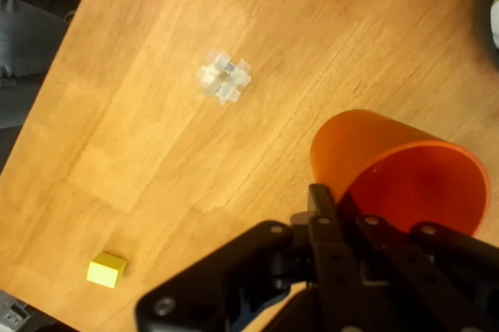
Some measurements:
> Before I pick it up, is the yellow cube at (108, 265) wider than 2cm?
yep
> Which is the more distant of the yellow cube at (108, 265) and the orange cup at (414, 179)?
the yellow cube
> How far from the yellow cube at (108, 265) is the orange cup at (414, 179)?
36.2cm
